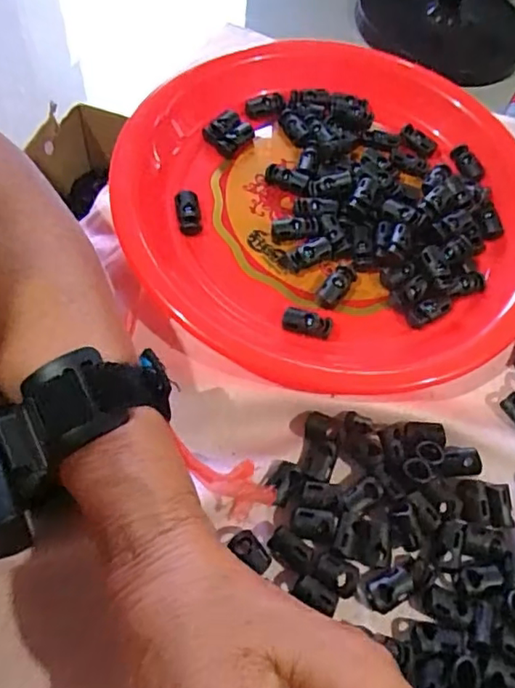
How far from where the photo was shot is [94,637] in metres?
0.246

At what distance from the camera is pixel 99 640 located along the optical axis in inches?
9.67

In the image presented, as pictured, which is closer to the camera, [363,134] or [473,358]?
[473,358]

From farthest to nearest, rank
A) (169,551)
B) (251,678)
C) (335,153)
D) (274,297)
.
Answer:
1. (335,153)
2. (274,297)
3. (169,551)
4. (251,678)

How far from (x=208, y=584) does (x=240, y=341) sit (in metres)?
0.143

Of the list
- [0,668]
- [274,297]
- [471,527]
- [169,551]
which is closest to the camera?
[169,551]

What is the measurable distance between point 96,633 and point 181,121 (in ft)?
0.919

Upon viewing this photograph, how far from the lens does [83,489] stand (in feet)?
0.704

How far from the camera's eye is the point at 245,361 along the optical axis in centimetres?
30.2

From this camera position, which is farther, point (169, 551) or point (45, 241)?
point (45, 241)

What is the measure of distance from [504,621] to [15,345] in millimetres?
245

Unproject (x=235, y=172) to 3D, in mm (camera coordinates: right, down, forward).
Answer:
(-14, -109, 355)

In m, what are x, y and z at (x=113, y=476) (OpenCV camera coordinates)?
(-0.051, 0.046, 0.211)

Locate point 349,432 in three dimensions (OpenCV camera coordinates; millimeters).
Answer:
(47, 44, 290)

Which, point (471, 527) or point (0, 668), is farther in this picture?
point (471, 527)

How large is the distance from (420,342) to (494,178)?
0.450ft

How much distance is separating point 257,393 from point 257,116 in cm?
20.0

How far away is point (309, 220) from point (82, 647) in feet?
0.780

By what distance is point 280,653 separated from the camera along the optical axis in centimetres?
17.2

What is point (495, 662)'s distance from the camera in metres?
0.241

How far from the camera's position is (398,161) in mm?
364

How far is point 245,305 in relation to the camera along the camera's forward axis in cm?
32.0

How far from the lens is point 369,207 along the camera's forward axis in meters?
0.335
